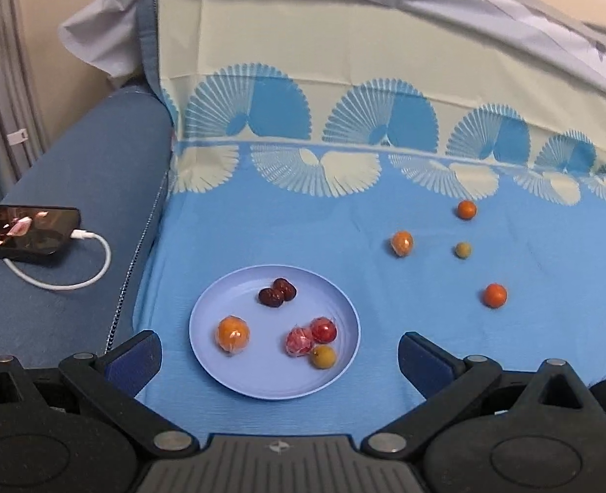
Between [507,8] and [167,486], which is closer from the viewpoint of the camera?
[167,486]

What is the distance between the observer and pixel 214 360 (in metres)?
0.39

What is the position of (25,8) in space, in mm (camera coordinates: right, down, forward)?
(-763, -673, 625)

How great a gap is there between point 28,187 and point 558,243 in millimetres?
913

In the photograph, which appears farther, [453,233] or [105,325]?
[453,233]

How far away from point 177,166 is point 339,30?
44.1 cm

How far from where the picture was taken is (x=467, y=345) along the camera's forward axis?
0.44m

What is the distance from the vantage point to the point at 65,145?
0.46 m

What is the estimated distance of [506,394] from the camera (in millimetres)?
81

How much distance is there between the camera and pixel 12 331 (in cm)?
22.8

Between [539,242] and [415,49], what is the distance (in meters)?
0.48

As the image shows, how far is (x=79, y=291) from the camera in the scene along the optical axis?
12.01 inches

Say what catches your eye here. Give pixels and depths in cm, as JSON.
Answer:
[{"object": "loose orange", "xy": [494, 295], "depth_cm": 48.3}]

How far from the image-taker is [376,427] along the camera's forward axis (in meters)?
0.35

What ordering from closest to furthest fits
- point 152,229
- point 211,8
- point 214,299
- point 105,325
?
point 105,325 → point 214,299 → point 152,229 → point 211,8

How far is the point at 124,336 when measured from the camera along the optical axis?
1.254 feet

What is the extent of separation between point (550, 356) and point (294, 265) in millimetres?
412

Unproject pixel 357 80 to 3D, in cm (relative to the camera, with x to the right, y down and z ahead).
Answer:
(11.9, -35.3, 71.8)
